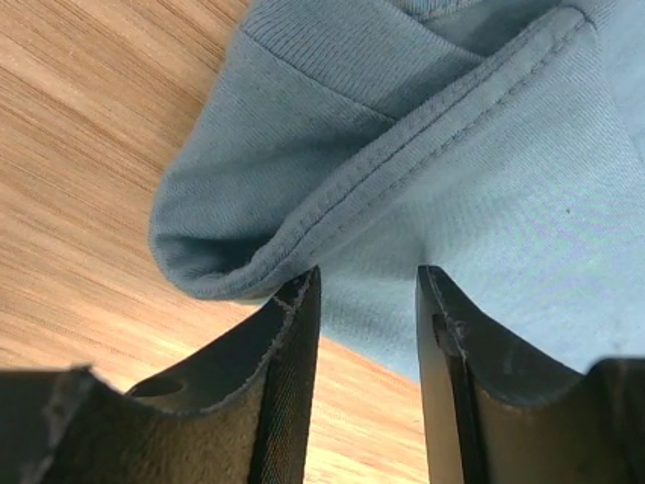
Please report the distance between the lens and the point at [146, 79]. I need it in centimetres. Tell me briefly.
Approximately 11.9 centimeters.
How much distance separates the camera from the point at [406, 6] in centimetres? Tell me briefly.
About 11.6 centimeters.
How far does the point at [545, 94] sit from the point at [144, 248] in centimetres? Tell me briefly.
Best guess: 9.8 centimeters.
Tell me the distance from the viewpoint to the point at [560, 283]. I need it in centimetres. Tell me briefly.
Looks like 17.2 centimeters.
